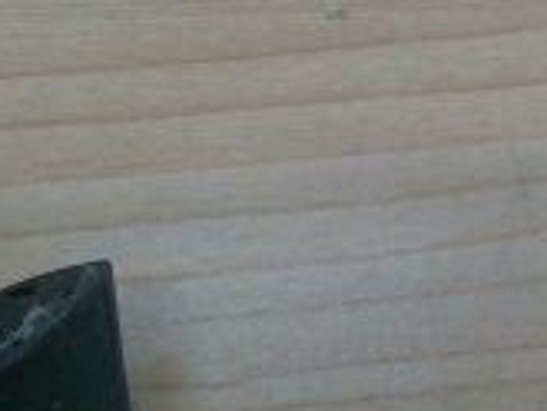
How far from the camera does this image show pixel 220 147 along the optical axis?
123 millimetres

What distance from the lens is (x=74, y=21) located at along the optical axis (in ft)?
0.462

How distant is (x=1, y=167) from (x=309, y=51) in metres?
0.054

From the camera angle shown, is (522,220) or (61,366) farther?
(522,220)

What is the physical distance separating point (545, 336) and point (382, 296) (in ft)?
0.080

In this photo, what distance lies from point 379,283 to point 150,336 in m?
0.034

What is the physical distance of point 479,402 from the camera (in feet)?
0.312

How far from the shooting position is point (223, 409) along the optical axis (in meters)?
0.101

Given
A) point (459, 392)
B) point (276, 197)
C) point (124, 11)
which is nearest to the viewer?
point (459, 392)

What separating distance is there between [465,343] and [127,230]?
0.180 ft

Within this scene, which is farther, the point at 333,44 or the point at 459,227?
the point at 333,44

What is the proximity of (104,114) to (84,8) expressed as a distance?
0.025 meters

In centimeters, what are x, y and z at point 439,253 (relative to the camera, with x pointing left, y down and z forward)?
(-2.5, 0.7, 10.7)

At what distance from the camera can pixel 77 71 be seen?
0.442 ft

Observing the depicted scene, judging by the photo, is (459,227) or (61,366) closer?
(61,366)

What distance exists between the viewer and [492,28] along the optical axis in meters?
0.127

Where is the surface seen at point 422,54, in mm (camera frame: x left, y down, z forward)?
(-26, -26, 126)

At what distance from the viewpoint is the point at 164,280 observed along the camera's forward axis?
112 millimetres

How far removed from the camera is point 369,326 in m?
0.103

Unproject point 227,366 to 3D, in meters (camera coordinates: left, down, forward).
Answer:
(0.006, 0.023, 0.104)

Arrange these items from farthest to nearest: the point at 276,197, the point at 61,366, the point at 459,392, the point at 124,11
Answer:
the point at 124,11 → the point at 276,197 → the point at 459,392 → the point at 61,366

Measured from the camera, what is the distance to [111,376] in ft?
0.276
